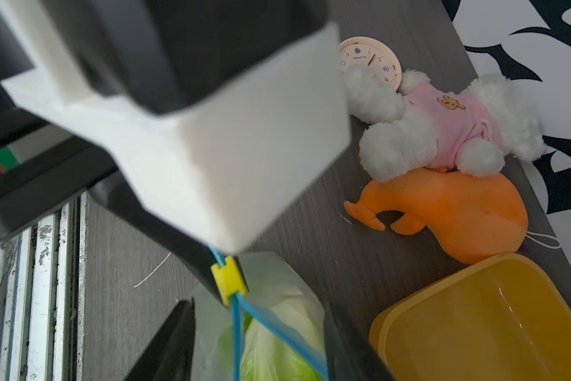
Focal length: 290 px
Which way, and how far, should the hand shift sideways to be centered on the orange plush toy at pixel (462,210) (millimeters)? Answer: right by 245mm
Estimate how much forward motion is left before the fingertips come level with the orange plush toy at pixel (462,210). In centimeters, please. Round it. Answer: around 24cm
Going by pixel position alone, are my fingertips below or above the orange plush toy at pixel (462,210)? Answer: below
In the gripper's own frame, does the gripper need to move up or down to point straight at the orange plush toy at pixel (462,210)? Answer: down
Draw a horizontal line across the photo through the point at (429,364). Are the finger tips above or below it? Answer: above
